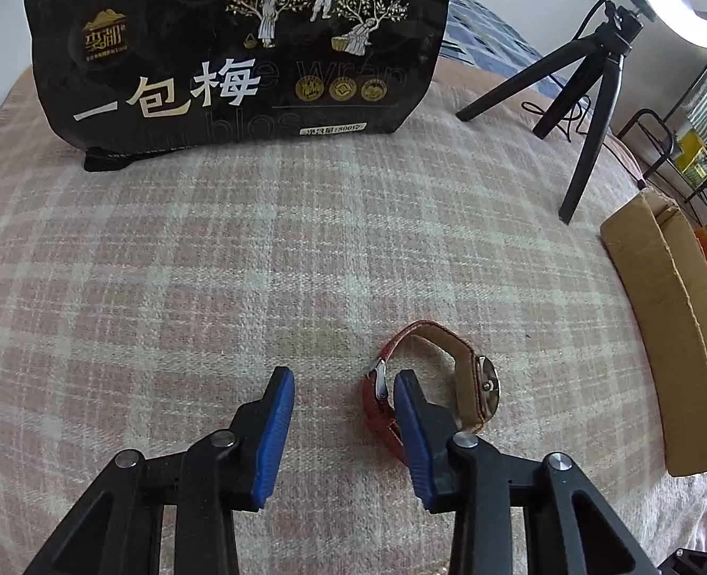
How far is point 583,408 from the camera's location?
15.7cm

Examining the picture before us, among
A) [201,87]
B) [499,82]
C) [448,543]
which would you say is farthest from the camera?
[499,82]

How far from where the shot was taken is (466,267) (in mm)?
179

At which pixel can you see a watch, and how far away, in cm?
[467,379], 13.5 cm

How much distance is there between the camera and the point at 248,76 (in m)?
0.146

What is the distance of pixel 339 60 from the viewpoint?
0.154 m

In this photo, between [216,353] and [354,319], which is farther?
[354,319]

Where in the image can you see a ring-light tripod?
(606,94)

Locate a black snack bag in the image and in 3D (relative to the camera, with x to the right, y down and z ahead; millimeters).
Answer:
(234, 50), at (-61, -125, 130)

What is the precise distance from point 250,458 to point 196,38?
0.183 metres

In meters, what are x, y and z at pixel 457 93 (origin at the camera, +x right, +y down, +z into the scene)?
(0.109, -0.201, 0.284)

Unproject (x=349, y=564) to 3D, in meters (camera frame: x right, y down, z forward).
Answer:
(0.000, 0.116, 0.101)

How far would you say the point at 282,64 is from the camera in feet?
0.481

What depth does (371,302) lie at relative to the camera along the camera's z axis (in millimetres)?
156

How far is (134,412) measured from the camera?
107 mm

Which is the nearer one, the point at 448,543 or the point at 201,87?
the point at 448,543

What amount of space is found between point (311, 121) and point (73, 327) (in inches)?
7.02

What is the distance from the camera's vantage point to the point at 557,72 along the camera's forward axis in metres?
0.596

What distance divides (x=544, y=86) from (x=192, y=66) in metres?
0.617

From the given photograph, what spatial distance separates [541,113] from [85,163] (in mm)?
469
